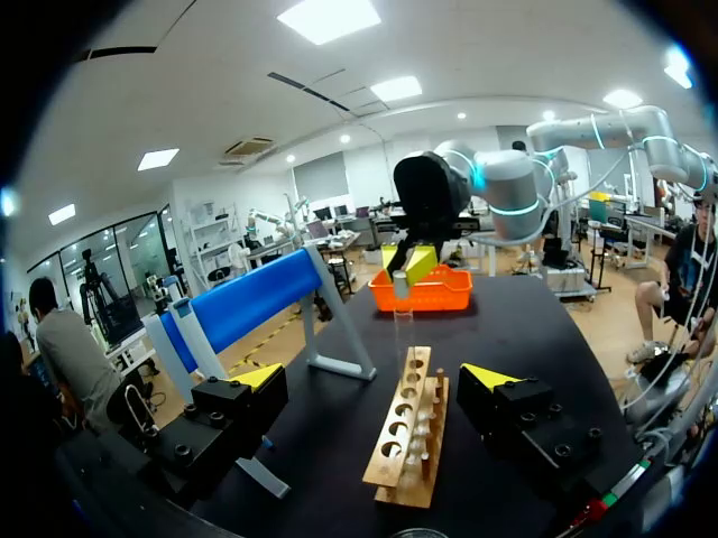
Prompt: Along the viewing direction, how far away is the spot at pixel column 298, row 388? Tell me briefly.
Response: Somewhere near 44.9 cm.

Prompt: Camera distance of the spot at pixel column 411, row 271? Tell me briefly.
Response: It's 22.3 cm away.

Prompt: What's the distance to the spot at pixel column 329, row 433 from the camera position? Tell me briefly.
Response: About 32.9 cm.

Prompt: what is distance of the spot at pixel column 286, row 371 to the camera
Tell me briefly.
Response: Approximately 50.9 cm.

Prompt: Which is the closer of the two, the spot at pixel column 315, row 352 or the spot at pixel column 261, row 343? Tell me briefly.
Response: The spot at pixel column 315, row 352 is closer.

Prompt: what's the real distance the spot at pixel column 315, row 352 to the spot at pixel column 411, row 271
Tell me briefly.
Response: The distance is about 37.0 cm.

